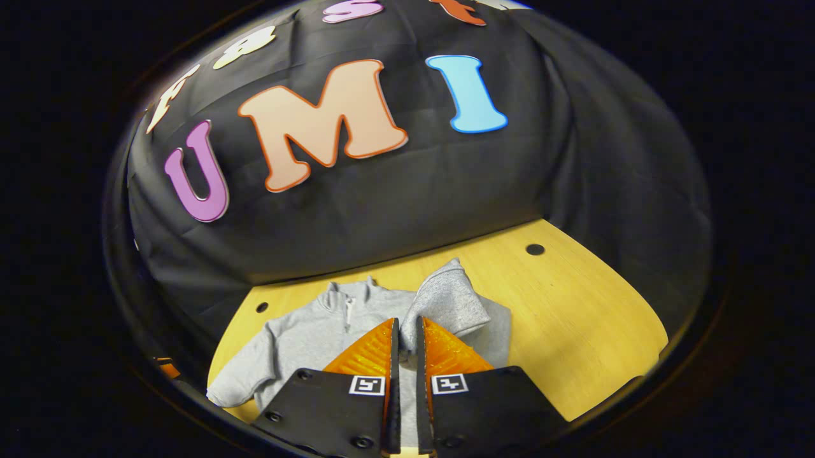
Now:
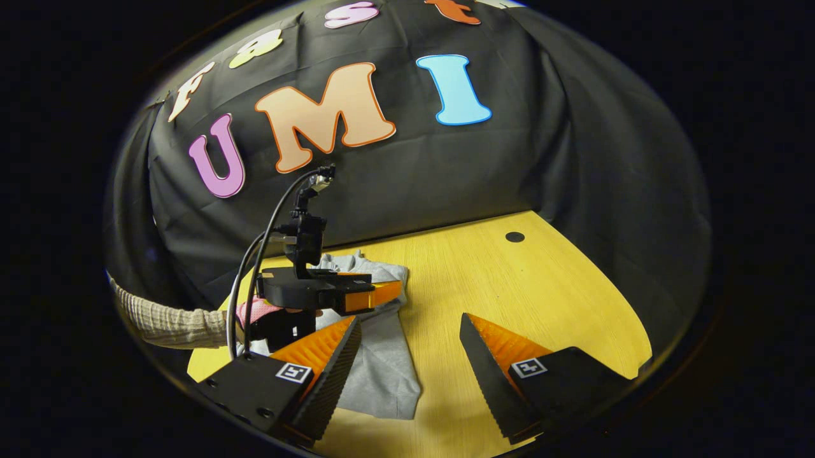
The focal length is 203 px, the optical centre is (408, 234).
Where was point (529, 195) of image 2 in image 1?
[542, 203]
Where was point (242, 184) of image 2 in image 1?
[226, 205]
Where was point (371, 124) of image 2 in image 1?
[379, 132]
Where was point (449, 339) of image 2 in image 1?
hidden
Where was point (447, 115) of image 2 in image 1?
[462, 121]
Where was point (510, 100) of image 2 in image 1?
[523, 106]
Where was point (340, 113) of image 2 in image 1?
[342, 118]
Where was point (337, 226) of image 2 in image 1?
[341, 250]
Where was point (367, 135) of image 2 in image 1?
[375, 144]
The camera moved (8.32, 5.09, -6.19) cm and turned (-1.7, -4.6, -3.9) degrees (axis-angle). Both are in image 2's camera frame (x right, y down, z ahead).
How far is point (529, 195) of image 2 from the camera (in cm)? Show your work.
In image 1: (542, 203)
Lens distortion: too large to triangulate
Estimated depth ≈ 59.9 cm
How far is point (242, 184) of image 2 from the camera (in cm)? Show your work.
In image 1: (226, 205)
Lens distortion: too large to triangulate
Estimated depth ≈ 45.8 cm
